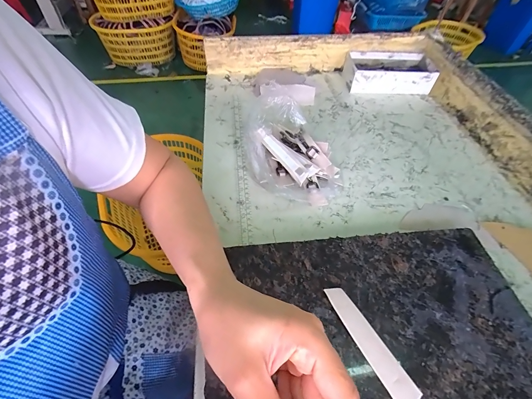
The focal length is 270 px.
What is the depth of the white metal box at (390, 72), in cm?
65.3
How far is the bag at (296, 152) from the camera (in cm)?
46.4
